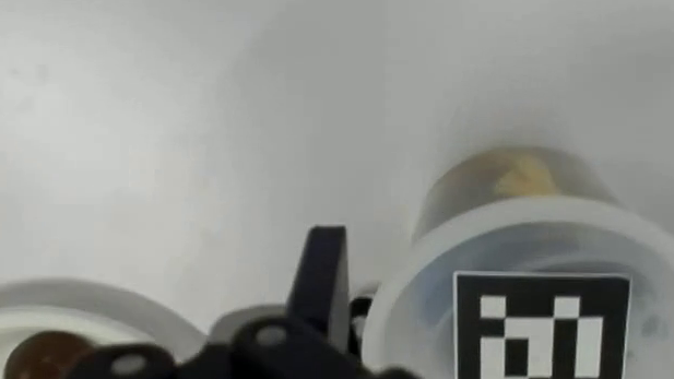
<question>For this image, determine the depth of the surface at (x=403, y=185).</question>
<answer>32.8 centimeters</answer>
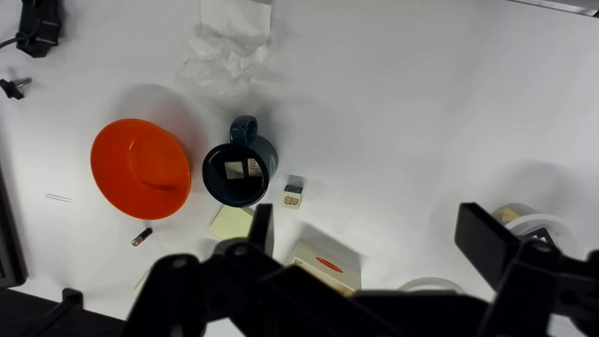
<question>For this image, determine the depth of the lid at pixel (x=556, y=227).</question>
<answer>49.2 centimeters</answer>
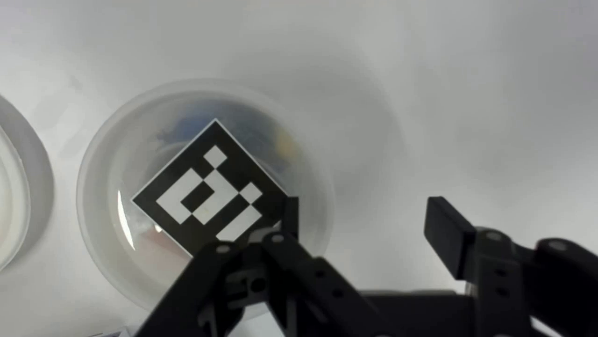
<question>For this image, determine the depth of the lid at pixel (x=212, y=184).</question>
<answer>16.6 centimeters</answer>
